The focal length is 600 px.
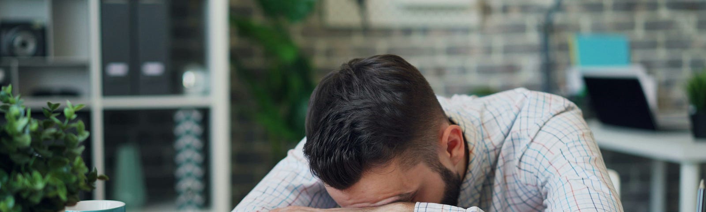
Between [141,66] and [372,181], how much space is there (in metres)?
1.42

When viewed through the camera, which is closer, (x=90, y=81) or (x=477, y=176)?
(x=477, y=176)

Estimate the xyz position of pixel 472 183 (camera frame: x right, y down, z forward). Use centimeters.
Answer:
(21, 13, 104)

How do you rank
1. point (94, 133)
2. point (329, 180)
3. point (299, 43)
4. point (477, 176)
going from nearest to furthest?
1. point (329, 180)
2. point (477, 176)
3. point (94, 133)
4. point (299, 43)

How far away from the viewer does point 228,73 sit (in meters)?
2.19

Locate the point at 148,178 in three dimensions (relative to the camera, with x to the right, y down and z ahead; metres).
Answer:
(-0.85, 0.30, 2.47)

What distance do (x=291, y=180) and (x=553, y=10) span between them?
6.04 ft

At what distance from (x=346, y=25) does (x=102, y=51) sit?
39.2 inches

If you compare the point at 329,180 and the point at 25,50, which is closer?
the point at 329,180

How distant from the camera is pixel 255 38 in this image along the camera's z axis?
2279mm

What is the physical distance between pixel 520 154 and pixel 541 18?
1.80 meters

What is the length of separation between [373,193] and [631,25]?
2.29 metres

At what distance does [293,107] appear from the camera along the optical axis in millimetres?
2314

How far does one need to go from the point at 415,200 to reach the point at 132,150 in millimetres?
1543

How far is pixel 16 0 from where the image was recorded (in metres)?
2.24

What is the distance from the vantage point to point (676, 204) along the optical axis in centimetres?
290

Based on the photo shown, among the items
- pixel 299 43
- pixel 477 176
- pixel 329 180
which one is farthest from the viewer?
pixel 299 43

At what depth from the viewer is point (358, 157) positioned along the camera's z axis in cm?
84

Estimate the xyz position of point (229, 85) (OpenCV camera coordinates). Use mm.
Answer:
(-516, -86, 2492)

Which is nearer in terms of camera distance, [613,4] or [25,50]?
[25,50]

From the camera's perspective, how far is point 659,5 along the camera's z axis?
2.74 metres

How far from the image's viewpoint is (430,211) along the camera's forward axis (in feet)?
2.79

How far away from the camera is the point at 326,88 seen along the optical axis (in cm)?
89
